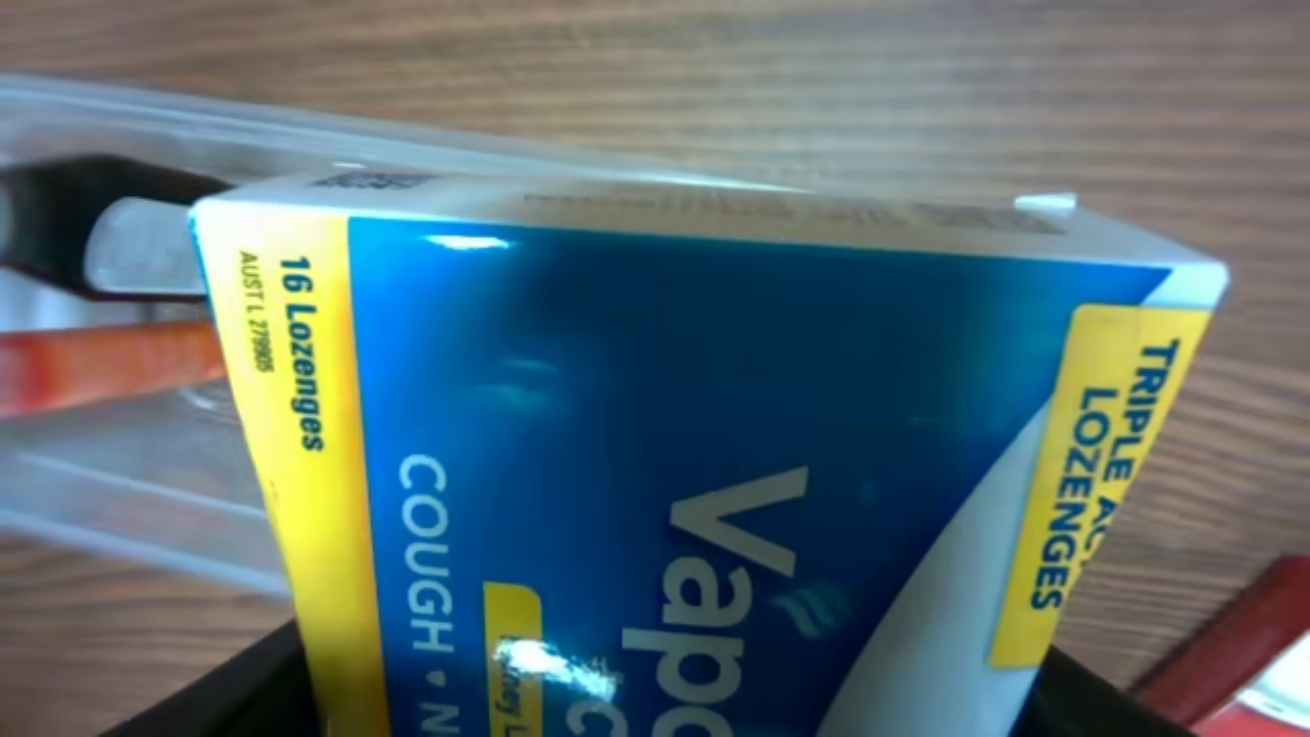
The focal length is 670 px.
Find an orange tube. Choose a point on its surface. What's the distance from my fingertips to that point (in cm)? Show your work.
Where the fingertips would meet: at (647, 609), depth: about 9.5 cm
Orange tube: at (93, 365), depth: about 23.2 cm
Forward = object depth - fingertip depth = 23.2 - 9.5 = 13.7 cm
Right of the fingertips: about -19.6 cm
Down from the fingertips: about -3.5 cm
Total distance = sqrt(forward^2 + right^2 + down^2) = sqrt(13.7^2 + (-19.6)^2 + (-3.5)^2) = 24.2 cm
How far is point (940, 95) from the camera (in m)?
0.240
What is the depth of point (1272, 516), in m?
0.237
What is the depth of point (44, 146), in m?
0.296
